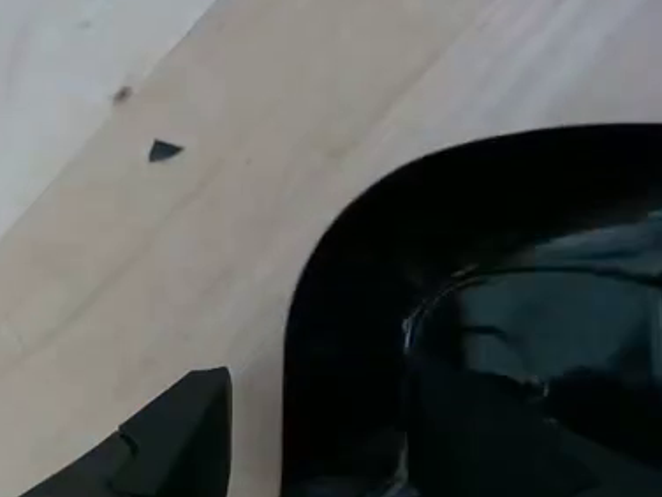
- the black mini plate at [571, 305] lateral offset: Right: 1.9 inches
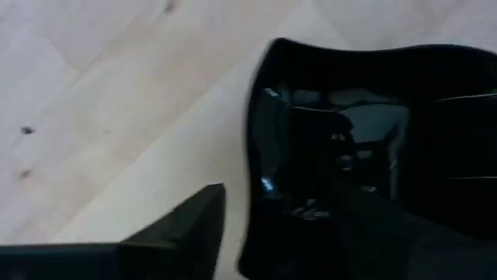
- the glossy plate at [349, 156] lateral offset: Right: 1.1 inches
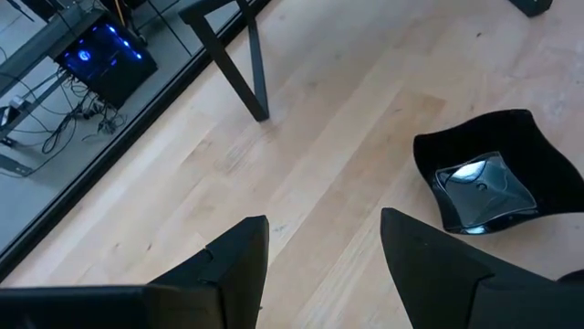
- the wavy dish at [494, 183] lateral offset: Right: 5.9 inches
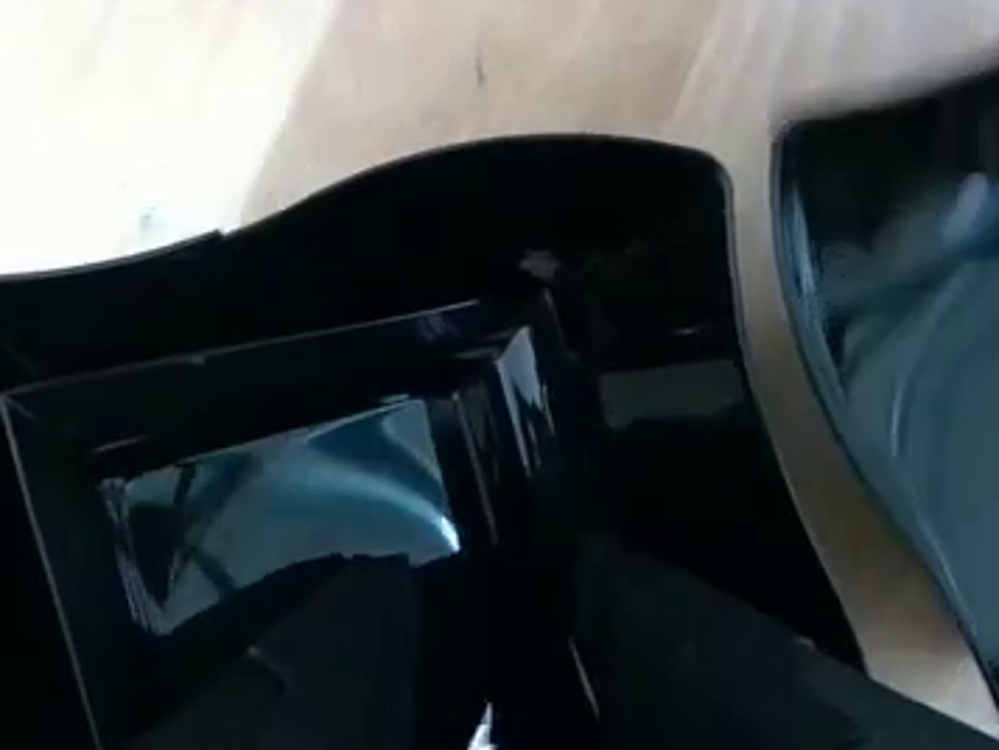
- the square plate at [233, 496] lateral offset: Left: 1.3 inches
